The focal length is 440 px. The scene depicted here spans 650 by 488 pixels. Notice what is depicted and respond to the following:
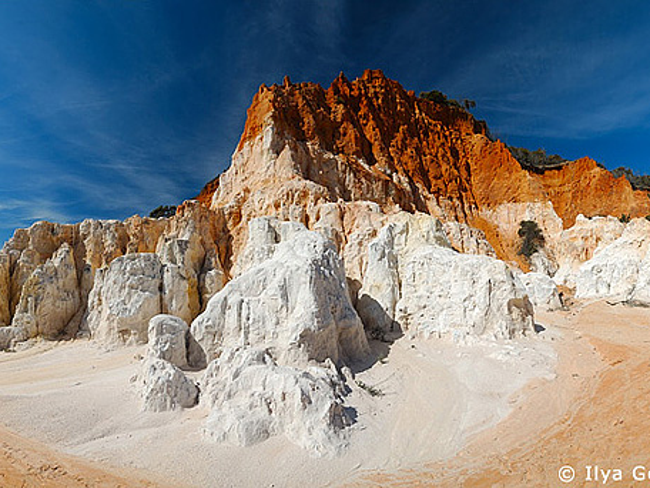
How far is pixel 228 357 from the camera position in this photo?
10.2 metres

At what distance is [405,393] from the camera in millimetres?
10894

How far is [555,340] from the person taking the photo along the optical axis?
48.6ft

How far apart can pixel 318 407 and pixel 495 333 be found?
26.6 ft

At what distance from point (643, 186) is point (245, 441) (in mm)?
64791

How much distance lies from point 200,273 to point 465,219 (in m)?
33.0

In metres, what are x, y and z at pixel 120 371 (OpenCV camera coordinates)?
(-6.14, 3.82, 13.21)

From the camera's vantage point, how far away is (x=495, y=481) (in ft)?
23.1

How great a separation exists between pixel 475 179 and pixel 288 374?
48239 millimetres

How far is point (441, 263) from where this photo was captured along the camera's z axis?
16.6m

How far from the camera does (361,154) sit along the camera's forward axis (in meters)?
45.1

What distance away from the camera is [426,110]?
182 feet

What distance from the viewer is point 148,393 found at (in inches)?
380

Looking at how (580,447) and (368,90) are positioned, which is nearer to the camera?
(580,447)

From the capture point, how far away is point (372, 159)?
46.3m

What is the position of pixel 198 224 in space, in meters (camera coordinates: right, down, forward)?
(-7.95, -1.21, 27.79)

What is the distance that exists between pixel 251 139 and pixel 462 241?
20.4m

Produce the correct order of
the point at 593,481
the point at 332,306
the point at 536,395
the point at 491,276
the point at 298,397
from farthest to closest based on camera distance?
the point at 491,276
the point at 332,306
the point at 536,395
the point at 298,397
the point at 593,481

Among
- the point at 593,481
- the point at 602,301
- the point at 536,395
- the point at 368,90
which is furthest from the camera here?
the point at 368,90

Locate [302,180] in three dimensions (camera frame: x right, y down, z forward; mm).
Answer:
(-1720, -4881, 34132)

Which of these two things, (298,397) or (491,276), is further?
(491,276)

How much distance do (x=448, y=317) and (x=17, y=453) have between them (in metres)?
12.3
